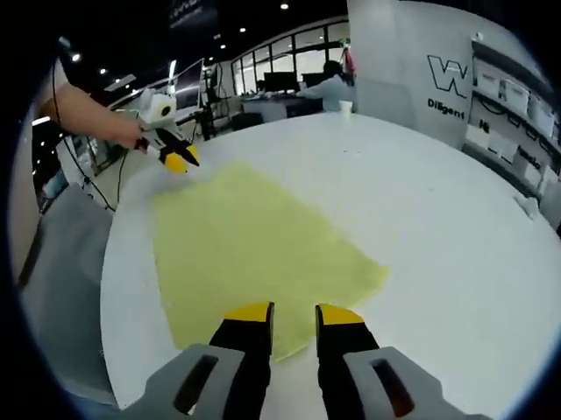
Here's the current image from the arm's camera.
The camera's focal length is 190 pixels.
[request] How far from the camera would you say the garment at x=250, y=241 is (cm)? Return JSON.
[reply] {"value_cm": 22.3}
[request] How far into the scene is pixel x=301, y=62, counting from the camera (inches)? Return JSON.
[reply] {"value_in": 120.6}
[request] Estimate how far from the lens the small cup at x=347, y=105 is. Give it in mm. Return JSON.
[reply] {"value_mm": 780}
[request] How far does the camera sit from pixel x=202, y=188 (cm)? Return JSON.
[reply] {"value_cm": 33.0}
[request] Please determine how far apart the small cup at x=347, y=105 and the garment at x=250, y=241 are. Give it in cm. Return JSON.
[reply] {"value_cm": 88.8}
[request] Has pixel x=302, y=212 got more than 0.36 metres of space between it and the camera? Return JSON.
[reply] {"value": false}
